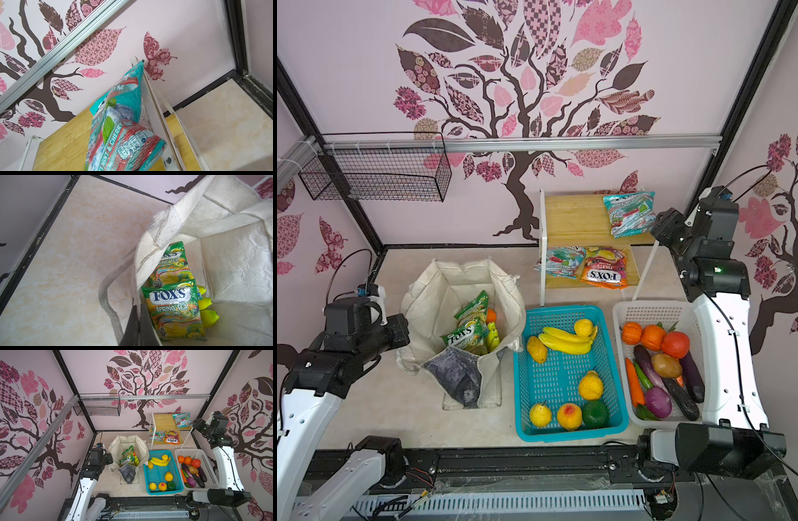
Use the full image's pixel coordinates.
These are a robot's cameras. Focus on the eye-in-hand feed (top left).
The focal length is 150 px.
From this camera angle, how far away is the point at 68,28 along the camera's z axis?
0.411 m

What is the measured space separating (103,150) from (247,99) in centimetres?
49.6

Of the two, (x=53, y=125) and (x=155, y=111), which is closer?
(x=155, y=111)

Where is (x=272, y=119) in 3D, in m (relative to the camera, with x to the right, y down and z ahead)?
(0.379, 0.090, 0.400)

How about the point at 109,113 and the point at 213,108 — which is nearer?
the point at 109,113

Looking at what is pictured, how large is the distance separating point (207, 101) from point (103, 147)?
48.0 centimetres

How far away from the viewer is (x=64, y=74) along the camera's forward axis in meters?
0.488

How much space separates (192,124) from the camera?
20.73 inches

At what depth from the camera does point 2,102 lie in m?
0.457

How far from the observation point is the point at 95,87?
1.779 ft

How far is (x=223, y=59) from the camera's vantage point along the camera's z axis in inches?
22.16

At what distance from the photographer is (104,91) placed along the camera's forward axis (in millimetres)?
558

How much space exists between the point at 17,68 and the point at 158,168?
1.532 feet

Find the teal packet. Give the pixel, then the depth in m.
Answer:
(122, 144), 0.147 m

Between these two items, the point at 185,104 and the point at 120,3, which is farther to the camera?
the point at 185,104

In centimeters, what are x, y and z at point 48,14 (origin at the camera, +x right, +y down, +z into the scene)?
(-20.3, -15.4, 38.3)

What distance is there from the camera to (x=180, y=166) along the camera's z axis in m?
0.152

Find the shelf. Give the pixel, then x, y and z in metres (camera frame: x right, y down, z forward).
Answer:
(56, 165), at (-0.144, 0.136, 0.281)

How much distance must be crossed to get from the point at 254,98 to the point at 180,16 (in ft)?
1.104
